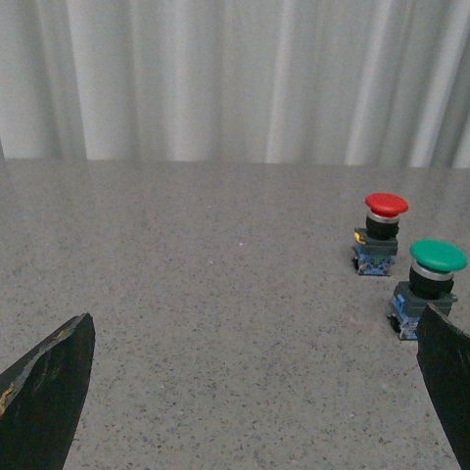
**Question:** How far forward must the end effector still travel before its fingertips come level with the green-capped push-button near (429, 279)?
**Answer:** The green-capped push-button near (429, 279): 0.154 m.

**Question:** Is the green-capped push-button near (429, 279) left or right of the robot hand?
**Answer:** Hmm, right.

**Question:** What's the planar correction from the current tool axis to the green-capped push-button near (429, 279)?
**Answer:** It's 0.149 m to the right and 0.097 m down in the gripper's frame.

